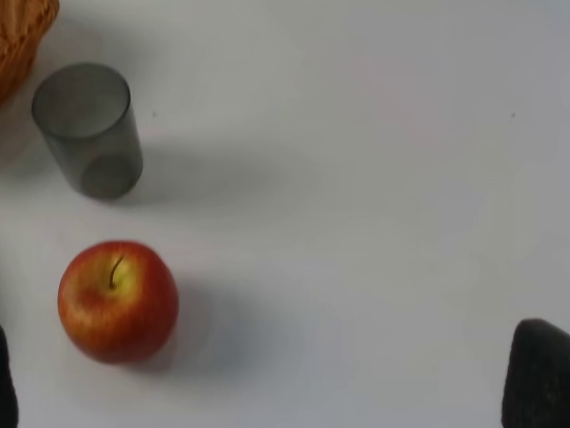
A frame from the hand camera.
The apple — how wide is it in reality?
7.8 centimetres
